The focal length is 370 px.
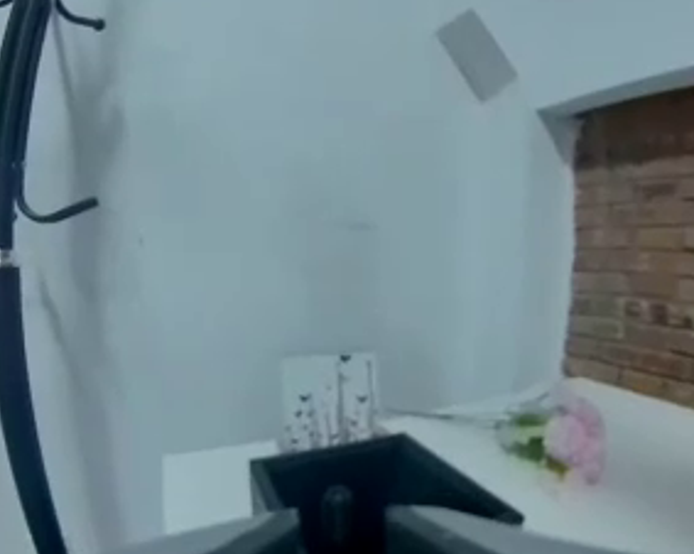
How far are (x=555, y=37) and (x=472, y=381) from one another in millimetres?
924

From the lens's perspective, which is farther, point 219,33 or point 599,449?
point 219,33

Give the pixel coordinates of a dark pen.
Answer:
(337, 511)

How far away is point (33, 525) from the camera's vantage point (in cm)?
34.2

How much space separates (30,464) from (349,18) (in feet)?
3.415

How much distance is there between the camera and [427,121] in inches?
35.42

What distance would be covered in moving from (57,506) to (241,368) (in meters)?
0.463

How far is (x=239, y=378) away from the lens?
68.9cm

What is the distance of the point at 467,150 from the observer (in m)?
0.961

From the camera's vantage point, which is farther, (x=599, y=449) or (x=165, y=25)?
(x=165, y=25)

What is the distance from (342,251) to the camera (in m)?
0.792

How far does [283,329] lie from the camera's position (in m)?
0.732

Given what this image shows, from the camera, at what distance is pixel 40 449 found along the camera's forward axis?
14.83 inches

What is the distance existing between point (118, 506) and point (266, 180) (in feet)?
2.336

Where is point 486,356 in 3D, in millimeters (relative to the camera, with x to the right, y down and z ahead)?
(371, 204, 933)

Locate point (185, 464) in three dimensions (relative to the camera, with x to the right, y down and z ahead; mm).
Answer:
(-163, 186, 322)

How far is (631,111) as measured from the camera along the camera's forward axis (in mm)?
779

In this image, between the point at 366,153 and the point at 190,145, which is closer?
the point at 190,145
